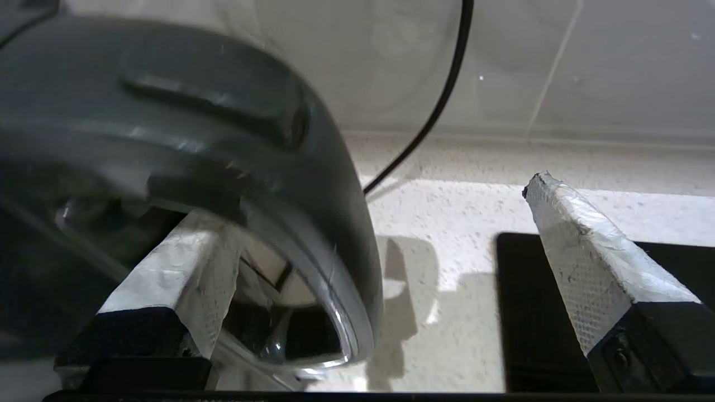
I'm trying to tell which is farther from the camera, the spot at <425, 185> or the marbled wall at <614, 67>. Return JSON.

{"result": "spot at <425, 185>"}

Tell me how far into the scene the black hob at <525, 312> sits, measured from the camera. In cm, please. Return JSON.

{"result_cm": 26}

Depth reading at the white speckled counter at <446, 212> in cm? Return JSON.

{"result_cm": 32}

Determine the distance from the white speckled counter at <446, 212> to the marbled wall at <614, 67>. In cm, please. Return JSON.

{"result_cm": 16}

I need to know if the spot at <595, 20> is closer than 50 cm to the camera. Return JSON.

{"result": true}

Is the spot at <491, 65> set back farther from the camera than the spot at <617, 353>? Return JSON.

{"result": true}

